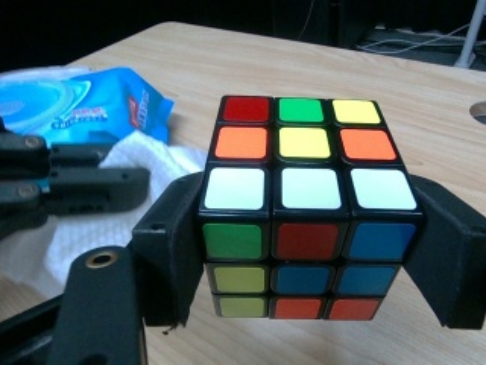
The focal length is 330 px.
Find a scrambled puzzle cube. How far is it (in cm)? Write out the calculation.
Location: (310, 215)
Opposite edges: (199, 205), (421, 212)
Size in pixels = sqrt((421 - 199)^2 + (212 - 205)^2) = 222 px
Physical size ≈ 5.2 cm
Distance from the camera = focal length * physical size / size in pixels = 330 * 5.2 / 222 = 7.7 cm
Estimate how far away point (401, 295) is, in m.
0.186
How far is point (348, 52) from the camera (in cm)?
43.3
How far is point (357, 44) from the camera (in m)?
1.844
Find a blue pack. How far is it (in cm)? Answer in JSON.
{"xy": [87, 108], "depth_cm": 24.6}
